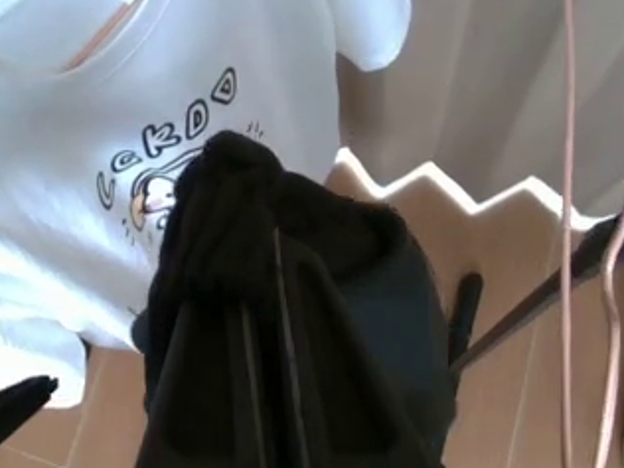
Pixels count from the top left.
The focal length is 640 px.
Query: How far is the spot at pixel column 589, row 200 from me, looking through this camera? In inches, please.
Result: Around 50.2in
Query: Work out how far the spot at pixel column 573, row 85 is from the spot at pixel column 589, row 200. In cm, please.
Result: Around 39.1cm
